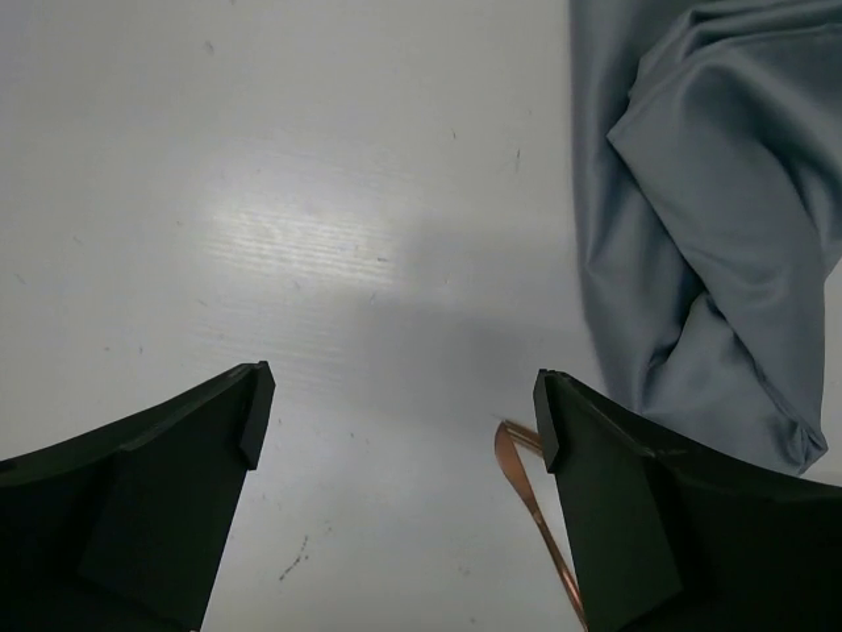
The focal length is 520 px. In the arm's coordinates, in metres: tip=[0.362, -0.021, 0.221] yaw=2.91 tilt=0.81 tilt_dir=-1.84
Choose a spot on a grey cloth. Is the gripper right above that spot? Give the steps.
Grey cloth: pixel (708, 104)
Going straight down, the gripper lands at: (402, 322)
Offset right in the image ≈ 0.176 m
Offset up in the image ≈ 0.131 m
Image right, in the arm's axes = (cos(yaw), sin(yaw)) = (cos(2.91), sin(2.91)) = (-0.973, 0.230)
Image up, in the arm's axes = (-sin(yaw), cos(yaw)) = (-0.230, -0.973)
Move = offset right * image right + offset up * image up = 0.176 * (-0.973, 0.230) + 0.131 * (-0.230, -0.973) = (-0.201, -0.087) m
Target = tip + move = (0.362, -0.021) + (-0.201, -0.087) = (0.161, -0.108) m
Distance to move = sqrt((-0.201)^2 + (-0.087)^2) = 0.219 m
Lined up (within 0.02 m)? 0.219 >= 0.02, so no
